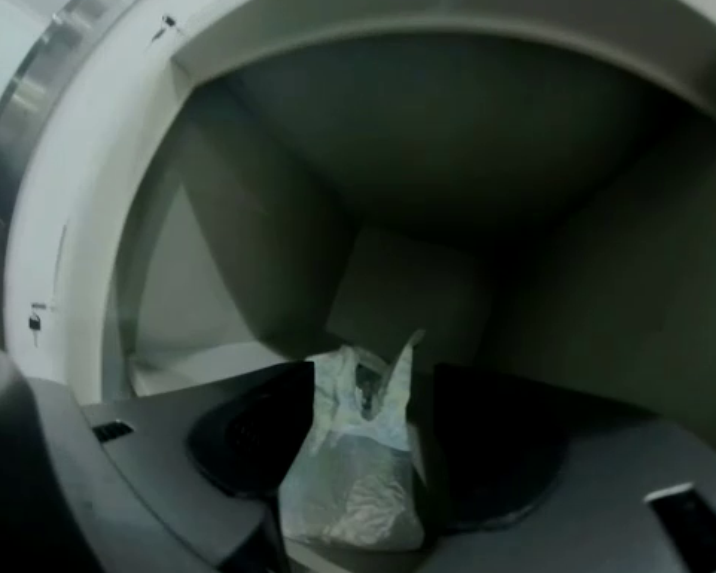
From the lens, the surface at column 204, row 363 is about 7.6 inches away.
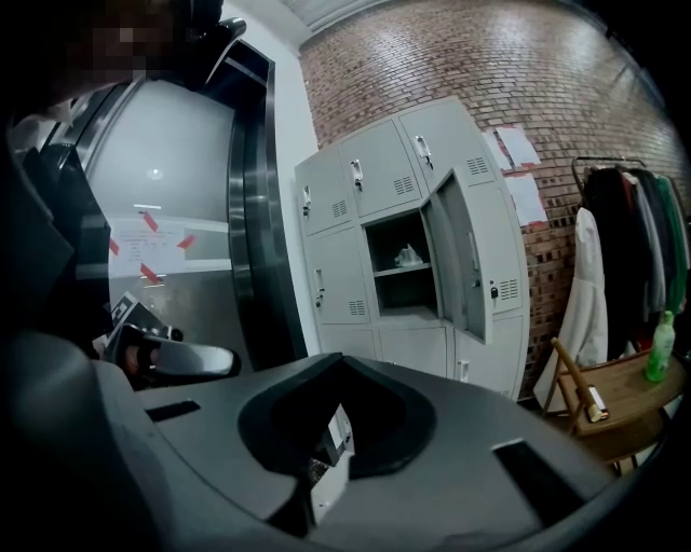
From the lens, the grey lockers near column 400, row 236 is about 31.9 inches away.
